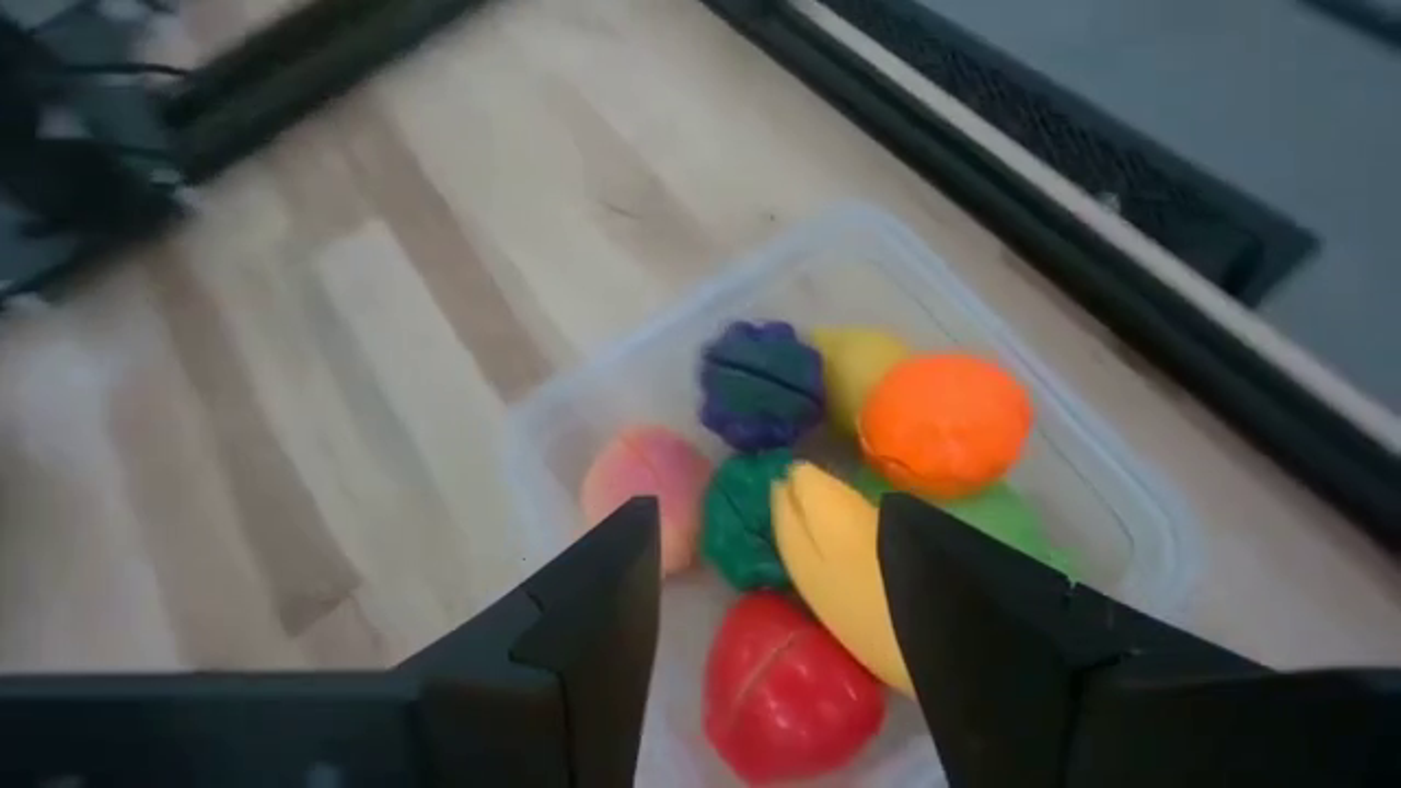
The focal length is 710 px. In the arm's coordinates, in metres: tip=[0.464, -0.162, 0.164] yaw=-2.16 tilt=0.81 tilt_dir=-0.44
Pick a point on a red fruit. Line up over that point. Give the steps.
Red fruit: pixel (795, 699)
Spot straight below the gripper: (799, 623)
Error right in the picture: about -0.002 m
Error up in the picture: about -0.022 m
Picture right, in the arm's axes = (cos(yaw), sin(yaw)) = (cos(-2.16), sin(-2.16)) = (-0.556, -0.831)
Picture up, in the arm's axes = (-sin(yaw), cos(yaw)) = (0.831, -0.556)
Move = error right * picture right + error up * picture up = -0.002 * (-0.556, -0.831) + (-0.022) * (0.831, -0.556) = (-0.017, 0.014) m
New position = tip + move = (0.464, -0.162) + (-0.017, 0.014) = (0.447, -0.148) m
Distance to move = sqrt((-0.017)^2 + 0.014^2) = 0.022 m
Already lined up (within 0.02 m)? 0.022 >= 0.02, so no
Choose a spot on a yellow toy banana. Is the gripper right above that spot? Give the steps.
Yellow toy banana: pixel (824, 515)
Spot straight below the gripper: (799, 623)
Error right in the picture: about 0.010 m
Error up in the picture: about 0.027 m
Picture right, in the arm's axes = (cos(yaw), sin(yaw)) = (cos(-2.16), sin(-2.16)) = (-0.556, -0.831)
Picture up, in the arm's axes = (-sin(yaw), cos(yaw)) = (0.831, -0.556)
Move = error right * picture right + error up * picture up = 0.010 * (-0.556, -0.831) + 0.027 * (0.831, -0.556) = (0.017, -0.023) m
New position = tip + move = (0.464, -0.162) + (0.017, -0.023) = (0.481, -0.185) m
Distance to move = sqrt(0.017^2 + (-0.023)^2) = 0.029 m
Lined up (within 0.02 m)? 0.029 >= 0.02, so no
